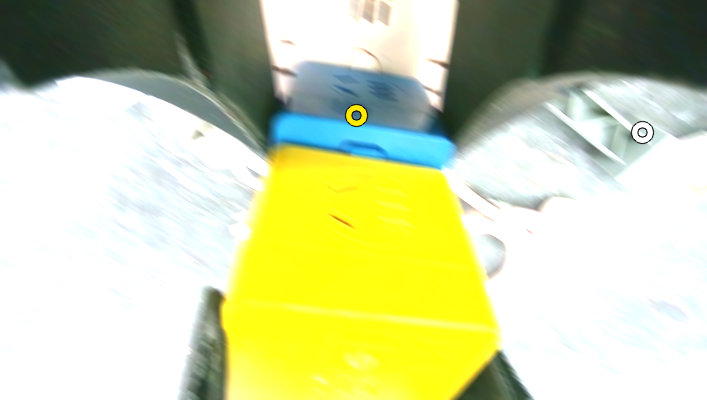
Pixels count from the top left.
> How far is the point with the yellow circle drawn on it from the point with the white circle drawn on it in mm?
176
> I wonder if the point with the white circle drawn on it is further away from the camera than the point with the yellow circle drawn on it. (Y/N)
Y
